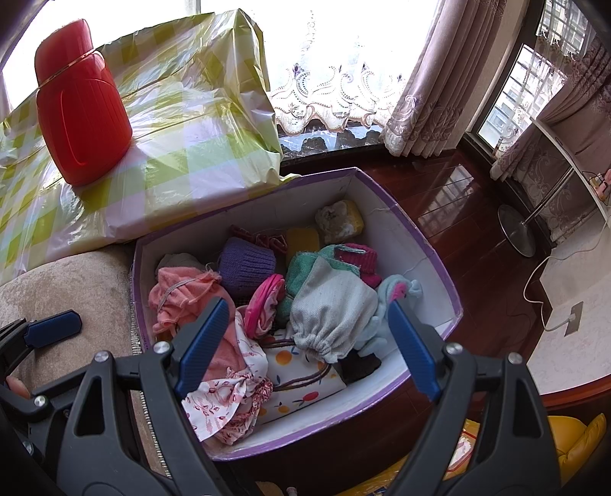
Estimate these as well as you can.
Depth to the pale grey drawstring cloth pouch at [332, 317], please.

About 217 mm.

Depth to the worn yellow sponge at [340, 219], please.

About 336 mm.

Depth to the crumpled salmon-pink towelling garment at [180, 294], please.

About 184 mm.

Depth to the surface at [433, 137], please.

About 1084 mm.

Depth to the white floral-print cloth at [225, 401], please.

About 168 mm.

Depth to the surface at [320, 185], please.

About 307 mm.

